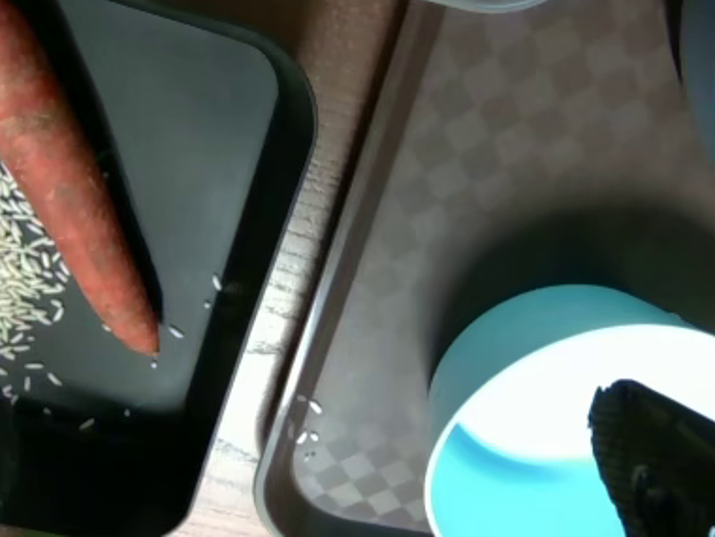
Operator check: the small white-and-pale-blue bowl @ (572,338) left or right of TCP?
right
Moving forward 170 millimetres along where it's aimed, does the hand stay short of the small white-and-pale-blue bowl @ (572,338)? True or false?
false
